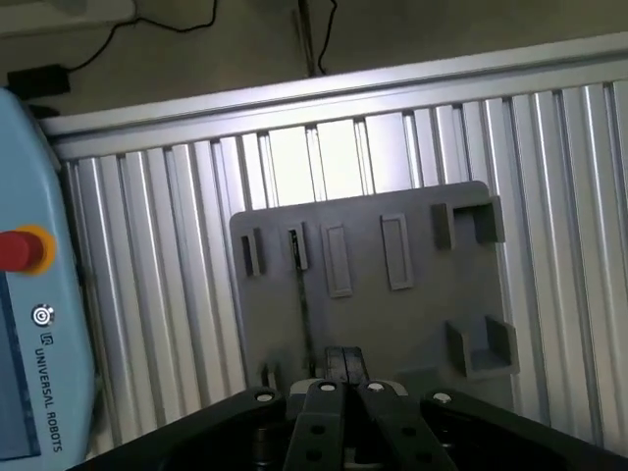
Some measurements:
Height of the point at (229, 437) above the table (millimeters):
228
